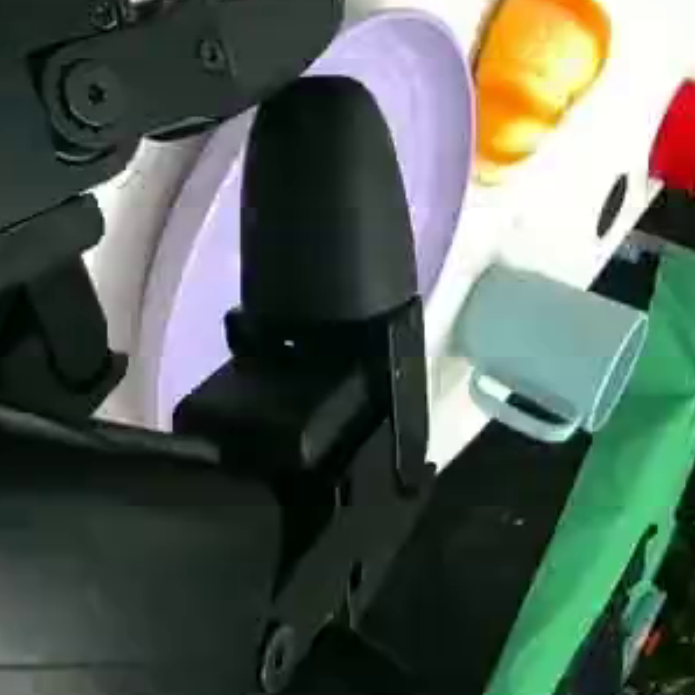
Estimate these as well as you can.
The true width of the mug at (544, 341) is 11.4 cm.
